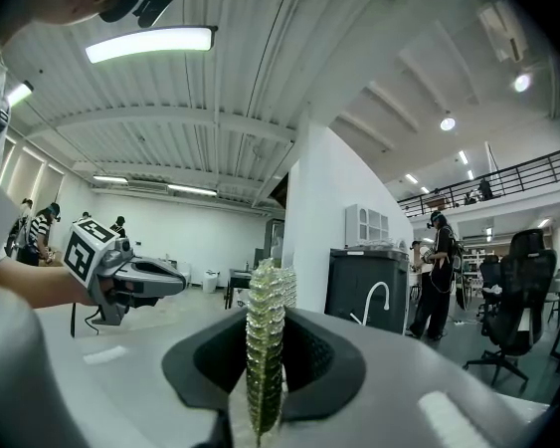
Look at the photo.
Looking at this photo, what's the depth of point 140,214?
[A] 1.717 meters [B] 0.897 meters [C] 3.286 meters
C
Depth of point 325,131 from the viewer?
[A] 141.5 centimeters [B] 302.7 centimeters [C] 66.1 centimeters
A
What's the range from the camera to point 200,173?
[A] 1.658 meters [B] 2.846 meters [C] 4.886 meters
B
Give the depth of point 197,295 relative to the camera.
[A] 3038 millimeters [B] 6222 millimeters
A
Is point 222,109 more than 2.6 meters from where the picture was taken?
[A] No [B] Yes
A
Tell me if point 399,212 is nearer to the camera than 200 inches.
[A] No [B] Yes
B
